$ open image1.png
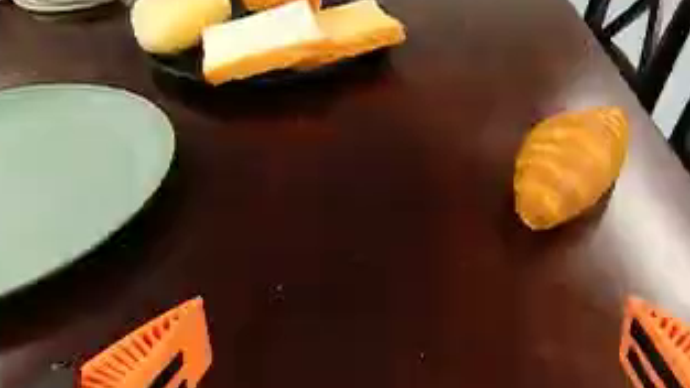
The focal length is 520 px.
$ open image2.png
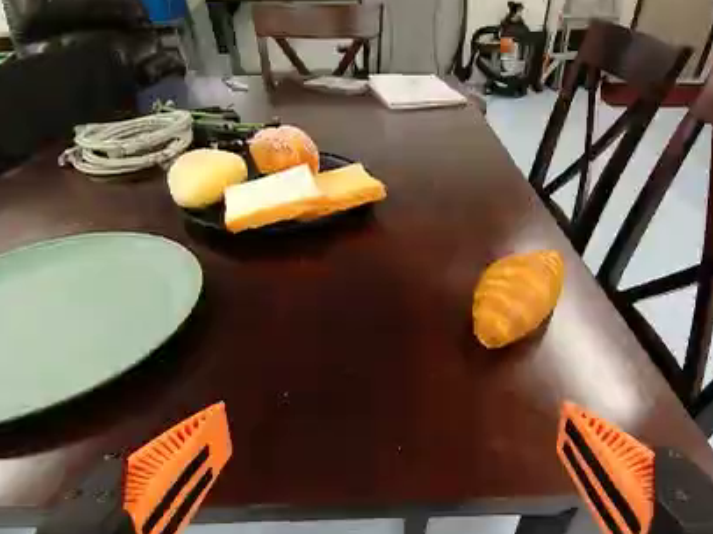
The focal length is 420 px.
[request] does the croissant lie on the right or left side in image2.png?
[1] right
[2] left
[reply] 1
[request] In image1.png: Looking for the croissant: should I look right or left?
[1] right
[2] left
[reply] 1
